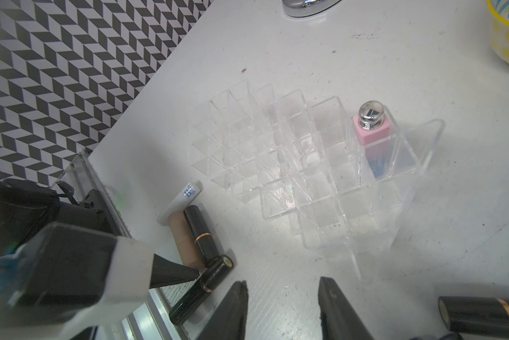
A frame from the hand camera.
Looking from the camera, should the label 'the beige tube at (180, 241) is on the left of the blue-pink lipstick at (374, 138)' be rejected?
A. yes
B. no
B

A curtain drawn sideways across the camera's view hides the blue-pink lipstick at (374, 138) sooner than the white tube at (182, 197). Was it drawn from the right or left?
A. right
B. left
A

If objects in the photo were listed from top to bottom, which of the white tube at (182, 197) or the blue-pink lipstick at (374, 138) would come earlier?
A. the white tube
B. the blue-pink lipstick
B

